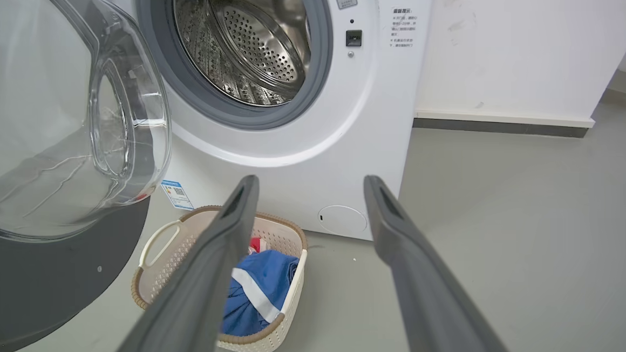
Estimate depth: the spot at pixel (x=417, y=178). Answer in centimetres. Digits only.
84.1
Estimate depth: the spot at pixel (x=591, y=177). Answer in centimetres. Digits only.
77.7
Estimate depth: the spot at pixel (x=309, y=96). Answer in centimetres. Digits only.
44.9
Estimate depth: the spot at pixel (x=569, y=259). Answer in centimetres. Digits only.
59.9
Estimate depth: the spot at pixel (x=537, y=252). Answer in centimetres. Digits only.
62.1
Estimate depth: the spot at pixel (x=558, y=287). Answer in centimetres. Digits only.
55.5
